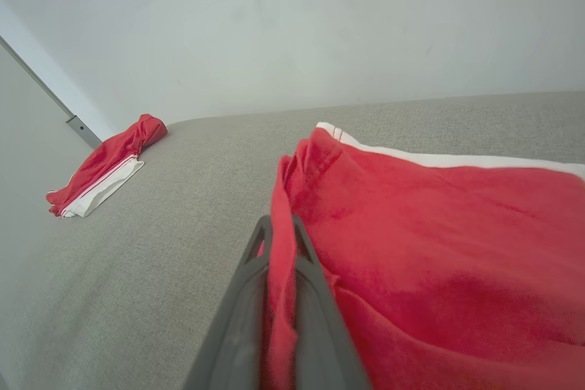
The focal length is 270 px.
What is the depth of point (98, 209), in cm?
41.1
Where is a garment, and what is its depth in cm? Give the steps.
Location: (112, 164)
Edge pixels: (56, 215), (159, 119)
Size in pixels = √((159 − 56)² + (215 − 119)²) = 141 px
True size ≈ 25.7 cm
Depth = focal length × true size ÷ size in pixels = 270 × 25.7 ÷ 141 = 49.2 cm
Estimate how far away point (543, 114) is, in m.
0.221
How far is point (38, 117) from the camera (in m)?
0.867
